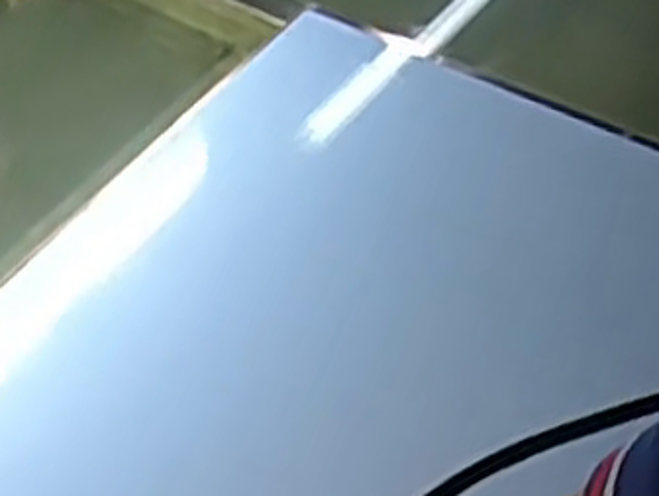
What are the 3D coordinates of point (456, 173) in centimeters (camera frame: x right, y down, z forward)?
(8.0, -4.7, 86.0)

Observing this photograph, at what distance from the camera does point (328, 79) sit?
91.9cm

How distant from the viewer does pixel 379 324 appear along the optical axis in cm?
89.3

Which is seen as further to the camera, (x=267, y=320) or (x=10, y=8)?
(x=10, y=8)

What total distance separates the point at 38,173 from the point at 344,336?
0.251 m

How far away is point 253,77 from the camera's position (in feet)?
2.931

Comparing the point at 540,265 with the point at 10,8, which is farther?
the point at 10,8

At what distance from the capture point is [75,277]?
85.5 centimetres

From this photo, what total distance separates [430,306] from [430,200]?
2.80 inches

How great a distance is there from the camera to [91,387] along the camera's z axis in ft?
2.855

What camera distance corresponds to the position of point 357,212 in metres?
0.880

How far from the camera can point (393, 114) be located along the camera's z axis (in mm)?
892

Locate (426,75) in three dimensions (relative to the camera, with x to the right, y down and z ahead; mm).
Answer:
(65, -115, 904)

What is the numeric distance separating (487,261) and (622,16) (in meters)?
0.428

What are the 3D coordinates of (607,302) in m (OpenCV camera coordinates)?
(0.177, 0.035, 0.871)

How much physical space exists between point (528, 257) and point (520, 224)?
0.023 m

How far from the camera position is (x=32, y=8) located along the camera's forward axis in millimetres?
978

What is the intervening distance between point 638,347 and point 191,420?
29.2 cm

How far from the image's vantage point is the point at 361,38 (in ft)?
3.075

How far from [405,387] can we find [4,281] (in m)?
0.267
